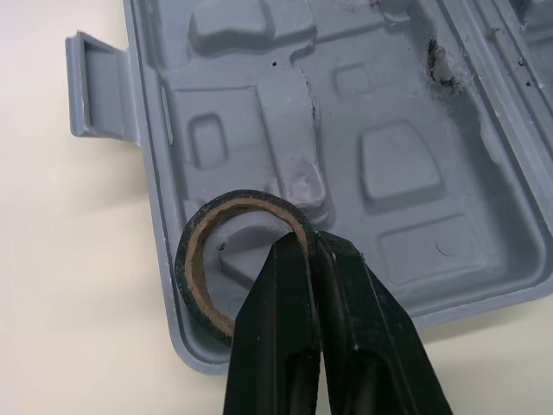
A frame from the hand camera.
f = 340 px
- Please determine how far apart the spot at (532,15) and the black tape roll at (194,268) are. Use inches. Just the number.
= 6.0
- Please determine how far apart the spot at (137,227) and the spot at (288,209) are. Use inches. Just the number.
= 2.6
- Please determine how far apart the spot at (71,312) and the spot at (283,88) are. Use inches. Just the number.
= 4.5
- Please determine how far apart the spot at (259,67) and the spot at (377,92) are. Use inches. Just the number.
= 1.9
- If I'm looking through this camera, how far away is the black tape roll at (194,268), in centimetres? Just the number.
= 9.2
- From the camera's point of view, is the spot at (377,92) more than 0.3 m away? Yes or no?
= no
